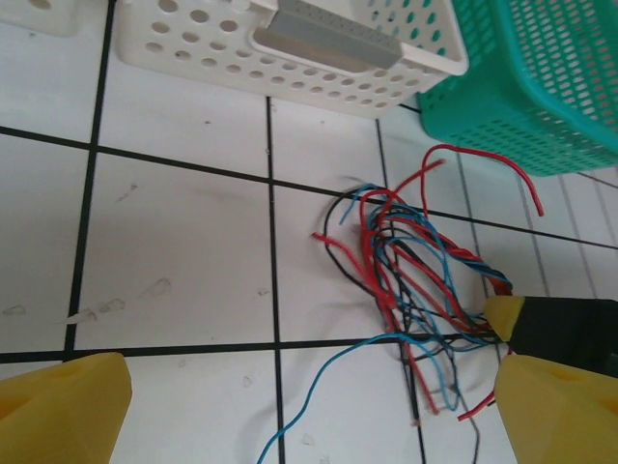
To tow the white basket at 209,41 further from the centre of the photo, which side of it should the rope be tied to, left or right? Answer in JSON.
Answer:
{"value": "left"}
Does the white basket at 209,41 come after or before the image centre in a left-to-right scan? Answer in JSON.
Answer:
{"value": "before"}
